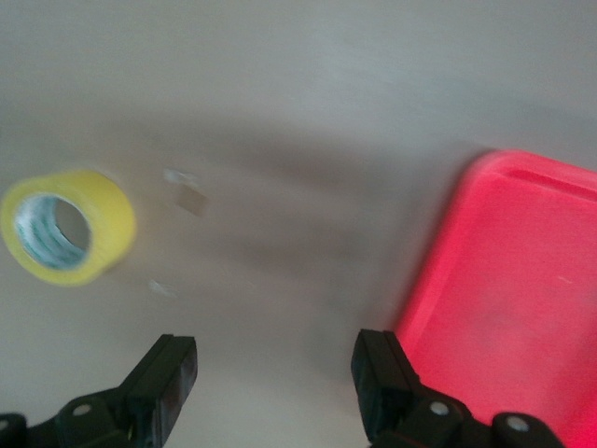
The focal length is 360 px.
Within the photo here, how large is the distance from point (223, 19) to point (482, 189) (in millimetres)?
279

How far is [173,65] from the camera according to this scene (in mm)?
331

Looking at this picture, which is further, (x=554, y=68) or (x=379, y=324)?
(x=379, y=324)

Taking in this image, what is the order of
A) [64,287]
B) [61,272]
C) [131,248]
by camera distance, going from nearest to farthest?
[61,272] < [131,248] < [64,287]

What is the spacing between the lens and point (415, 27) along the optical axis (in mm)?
300

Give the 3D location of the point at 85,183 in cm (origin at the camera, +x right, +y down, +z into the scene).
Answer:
(-20.8, -4.1, 34.6)

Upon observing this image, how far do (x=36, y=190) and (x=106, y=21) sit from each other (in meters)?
0.17

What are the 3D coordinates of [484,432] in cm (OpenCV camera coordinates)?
(5.4, 6.1, 10.5)

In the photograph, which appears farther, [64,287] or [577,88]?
[64,287]

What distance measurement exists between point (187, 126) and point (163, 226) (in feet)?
0.36

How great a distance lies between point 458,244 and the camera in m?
0.35

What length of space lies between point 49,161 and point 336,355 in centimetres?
37.2

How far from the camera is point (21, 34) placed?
1.107 ft

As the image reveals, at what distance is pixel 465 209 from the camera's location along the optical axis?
33.7 centimetres

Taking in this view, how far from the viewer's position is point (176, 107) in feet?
1.12

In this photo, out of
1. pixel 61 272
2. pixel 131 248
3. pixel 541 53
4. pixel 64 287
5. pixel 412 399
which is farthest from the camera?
pixel 64 287

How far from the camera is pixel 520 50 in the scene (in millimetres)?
297

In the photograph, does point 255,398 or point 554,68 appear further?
point 255,398

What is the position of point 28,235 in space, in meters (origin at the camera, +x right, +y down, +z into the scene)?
(-0.274, 0.010, 0.359)

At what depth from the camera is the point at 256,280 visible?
0.39 meters

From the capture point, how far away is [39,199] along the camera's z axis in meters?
0.35

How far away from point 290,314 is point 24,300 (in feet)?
1.07

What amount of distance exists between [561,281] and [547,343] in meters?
0.07
